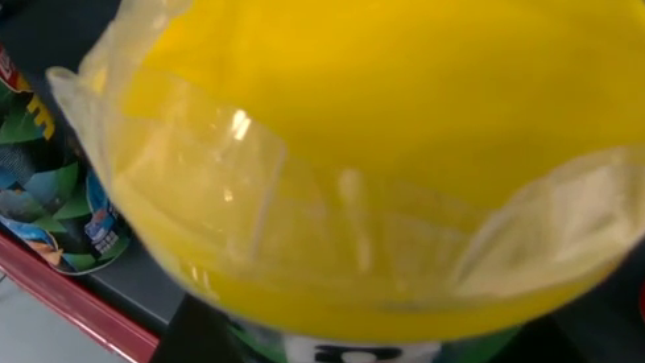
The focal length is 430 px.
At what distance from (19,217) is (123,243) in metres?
0.074

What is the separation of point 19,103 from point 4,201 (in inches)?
2.29

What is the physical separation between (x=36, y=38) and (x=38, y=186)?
347mm

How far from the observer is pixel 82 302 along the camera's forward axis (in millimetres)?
311

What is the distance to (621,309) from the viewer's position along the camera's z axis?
0.284m

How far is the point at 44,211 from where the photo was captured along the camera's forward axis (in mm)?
246

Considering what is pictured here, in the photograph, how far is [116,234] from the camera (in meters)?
0.296

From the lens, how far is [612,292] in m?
0.291

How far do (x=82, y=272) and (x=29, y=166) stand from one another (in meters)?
0.105

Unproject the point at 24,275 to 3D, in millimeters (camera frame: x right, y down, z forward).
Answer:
(-239, 75, 337)

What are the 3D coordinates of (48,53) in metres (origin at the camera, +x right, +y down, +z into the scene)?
(-0.302, -0.141, 0.469)

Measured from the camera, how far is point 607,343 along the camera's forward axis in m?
0.270

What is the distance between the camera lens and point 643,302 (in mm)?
281

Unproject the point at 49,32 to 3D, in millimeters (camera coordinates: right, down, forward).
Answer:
(-315, -172, 492)

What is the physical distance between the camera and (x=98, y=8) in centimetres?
51.6

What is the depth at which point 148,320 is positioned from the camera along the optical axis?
0.286 meters
